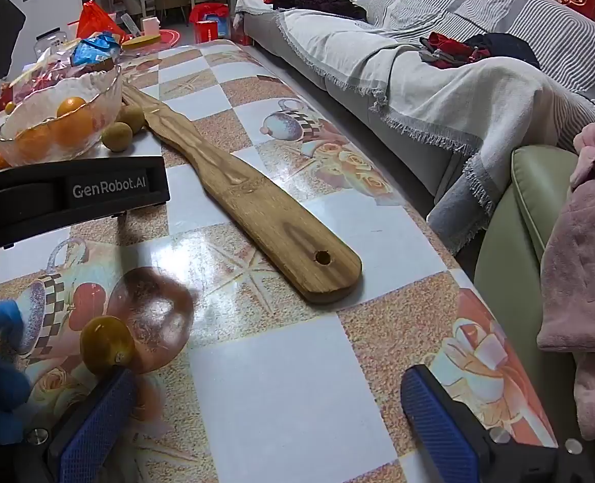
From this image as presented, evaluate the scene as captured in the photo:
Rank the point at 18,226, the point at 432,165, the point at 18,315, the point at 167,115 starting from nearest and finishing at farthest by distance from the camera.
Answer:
the point at 18,226, the point at 18,315, the point at 167,115, the point at 432,165

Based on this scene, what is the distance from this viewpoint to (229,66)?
0.324m

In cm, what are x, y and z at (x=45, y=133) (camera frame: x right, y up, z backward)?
(-17.3, 8.4, -16.0)

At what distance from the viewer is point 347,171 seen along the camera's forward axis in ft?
0.616

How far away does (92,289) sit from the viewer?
0.127 meters

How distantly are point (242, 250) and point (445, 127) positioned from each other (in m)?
0.702

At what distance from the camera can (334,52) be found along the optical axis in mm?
1085

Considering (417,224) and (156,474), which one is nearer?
(156,474)

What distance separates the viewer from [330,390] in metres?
0.106

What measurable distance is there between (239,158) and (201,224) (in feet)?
0.166

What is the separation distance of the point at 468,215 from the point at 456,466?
0.690 metres

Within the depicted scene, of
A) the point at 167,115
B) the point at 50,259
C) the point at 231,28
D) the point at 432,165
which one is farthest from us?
the point at 231,28

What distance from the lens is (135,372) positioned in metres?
0.104

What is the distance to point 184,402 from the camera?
9.9 cm

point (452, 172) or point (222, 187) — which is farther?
point (452, 172)

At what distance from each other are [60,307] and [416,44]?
118.6 centimetres

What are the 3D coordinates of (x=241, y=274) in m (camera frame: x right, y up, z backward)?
(-0.025, -0.015, -0.140)

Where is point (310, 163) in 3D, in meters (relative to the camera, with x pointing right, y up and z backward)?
(0.008, 0.048, -0.191)

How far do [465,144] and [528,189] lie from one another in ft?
0.765

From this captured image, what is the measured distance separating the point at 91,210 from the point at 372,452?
0.419ft

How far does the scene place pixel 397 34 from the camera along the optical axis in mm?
1206

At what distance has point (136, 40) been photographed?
0.616 m

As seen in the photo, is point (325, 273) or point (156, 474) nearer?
point (156, 474)
